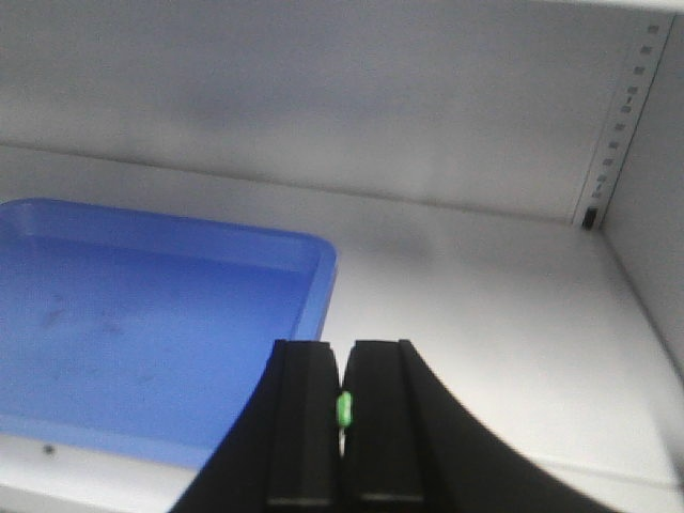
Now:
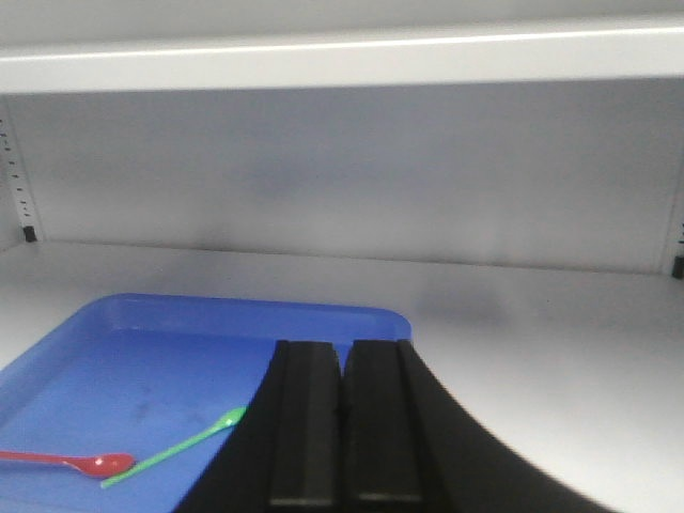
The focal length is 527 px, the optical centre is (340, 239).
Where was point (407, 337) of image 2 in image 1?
[332, 262]
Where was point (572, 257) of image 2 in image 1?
[496, 200]
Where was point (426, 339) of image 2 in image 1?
[352, 269]
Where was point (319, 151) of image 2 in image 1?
[257, 67]
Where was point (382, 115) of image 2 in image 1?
[326, 36]
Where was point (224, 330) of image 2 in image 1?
[146, 245]
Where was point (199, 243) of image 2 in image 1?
[122, 154]
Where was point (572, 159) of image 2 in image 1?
[508, 104]
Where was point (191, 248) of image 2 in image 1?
[114, 159]
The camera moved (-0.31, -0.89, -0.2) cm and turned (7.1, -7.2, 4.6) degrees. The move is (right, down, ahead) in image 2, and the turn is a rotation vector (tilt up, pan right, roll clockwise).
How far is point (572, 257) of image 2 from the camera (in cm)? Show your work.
Same point in image 1: (496, 200)
Lens distortion: small
Without the rotation = (496, 200) rotated by (-7.1, 7.2, -4.6) degrees = (569, 249)
Parallax in y = 249 − 257 = -8 px, too small to triangulate
Estimated depth ≈ 63.0 cm
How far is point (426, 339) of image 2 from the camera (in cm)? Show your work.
Same point in image 1: (352, 269)
Lens distortion: small
Without the rotation = (352, 269) rotated by (-7.1, 7.2, -4.6) degrees = (425, 332)
Parallax in y = 332 − 339 = -7 px, too small to triangulate
Estimated depth ≈ 51.0 cm
